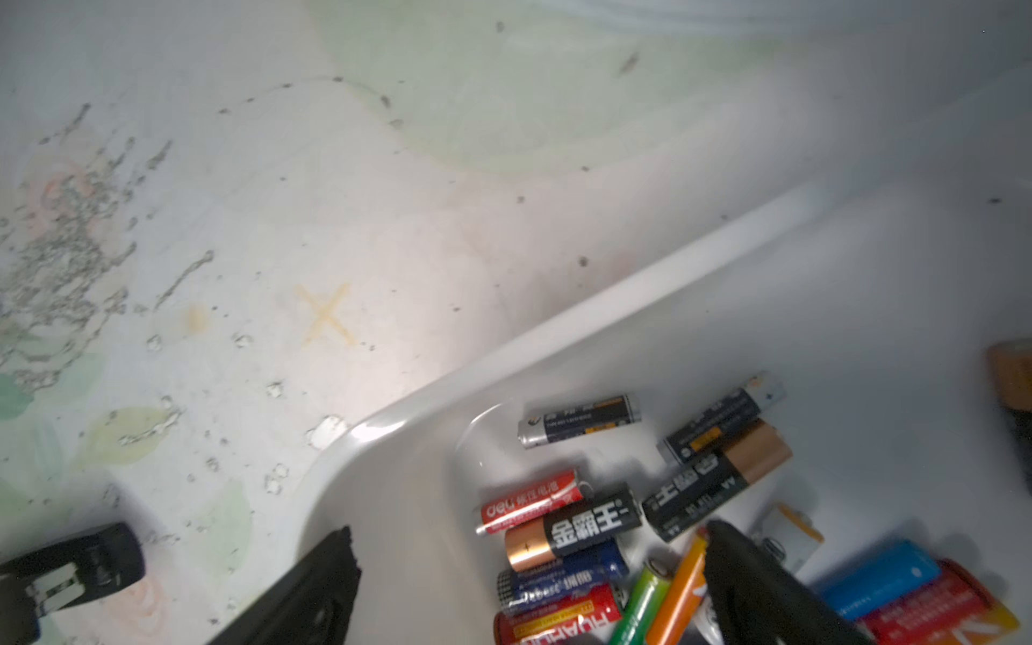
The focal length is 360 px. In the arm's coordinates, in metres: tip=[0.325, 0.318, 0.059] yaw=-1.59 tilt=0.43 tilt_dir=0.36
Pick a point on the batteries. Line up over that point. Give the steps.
Batteries: pixel (570, 530)
Spot straight below the gripper: (539, 466)
Offset right in the image ≈ 0.011 m
Offset up in the image ≈ -0.018 m
Image right, in the arm's axes = (cos(yaw), sin(yaw)) = (cos(-1.59), sin(-1.59)) = (-0.019, -1.000)
Image up, in the arm's axes = (-sin(yaw), cos(yaw)) = (1.000, -0.019)
Move = offset right * image right + offset up * image up = 0.011 * (-0.019, -1.000) + (-0.018) * (1.000, -0.019) = (-0.018, -0.011) m
New position = tip + move = (0.325, 0.318) + (-0.018, -0.011) = (0.307, 0.307) m
Distance to move = sqrt((-0.018)^2 + (-0.011)^2) = 0.021 m
Lined up to begin with (within 0.02 m)? 0.021 >= 0.02, so no
